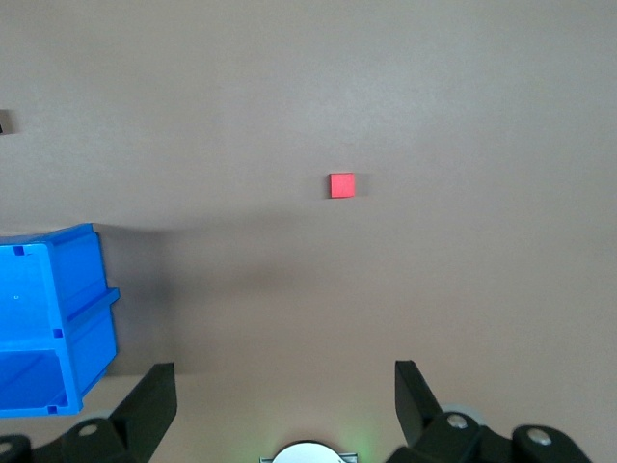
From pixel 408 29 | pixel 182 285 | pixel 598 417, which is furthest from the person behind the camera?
pixel 598 417

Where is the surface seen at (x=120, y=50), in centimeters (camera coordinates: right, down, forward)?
(-28.9, -27.6, 55.9)

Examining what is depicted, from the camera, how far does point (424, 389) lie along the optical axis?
12.4cm

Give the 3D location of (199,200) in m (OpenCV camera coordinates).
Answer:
(-0.182, -0.053, 0.607)

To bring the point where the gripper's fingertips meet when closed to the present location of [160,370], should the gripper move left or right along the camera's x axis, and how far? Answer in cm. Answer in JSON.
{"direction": "left", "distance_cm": 4.9}

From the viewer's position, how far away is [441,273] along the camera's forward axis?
0.631 metres

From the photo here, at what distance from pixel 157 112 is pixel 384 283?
1.503ft

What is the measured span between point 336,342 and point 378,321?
8.2 cm

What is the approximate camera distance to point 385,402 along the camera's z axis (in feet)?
2.242

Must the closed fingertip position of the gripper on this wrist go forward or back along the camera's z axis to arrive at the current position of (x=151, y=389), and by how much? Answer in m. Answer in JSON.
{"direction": "back", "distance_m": 0.036}

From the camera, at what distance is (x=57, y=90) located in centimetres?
57.2

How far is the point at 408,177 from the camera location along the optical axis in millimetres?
597

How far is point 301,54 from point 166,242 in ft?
1.212

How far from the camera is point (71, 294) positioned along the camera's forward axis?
530mm

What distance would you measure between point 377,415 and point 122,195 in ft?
1.946

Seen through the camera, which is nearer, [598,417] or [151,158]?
[151,158]

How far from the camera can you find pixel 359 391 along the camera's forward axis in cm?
67.8

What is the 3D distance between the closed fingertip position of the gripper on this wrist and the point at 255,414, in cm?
60.1

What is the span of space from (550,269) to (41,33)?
2.922ft

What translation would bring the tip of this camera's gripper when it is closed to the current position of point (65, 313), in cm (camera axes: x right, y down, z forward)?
(-31.8, 4.9, 33.1)

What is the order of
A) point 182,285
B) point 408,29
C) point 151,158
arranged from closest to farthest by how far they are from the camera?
point 408,29 → point 151,158 → point 182,285

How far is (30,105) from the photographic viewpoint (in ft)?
1.892

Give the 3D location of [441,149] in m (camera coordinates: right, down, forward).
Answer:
(0.206, -0.133, 0.588)

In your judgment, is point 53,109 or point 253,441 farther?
point 253,441

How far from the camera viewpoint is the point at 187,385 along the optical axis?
677mm

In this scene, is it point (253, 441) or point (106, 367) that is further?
point (253, 441)

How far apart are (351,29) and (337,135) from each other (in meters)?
0.155
